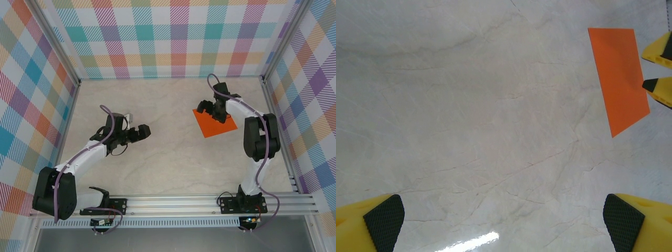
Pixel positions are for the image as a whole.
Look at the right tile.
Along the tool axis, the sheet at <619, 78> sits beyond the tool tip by 323 millimeters.
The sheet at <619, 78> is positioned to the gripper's right.
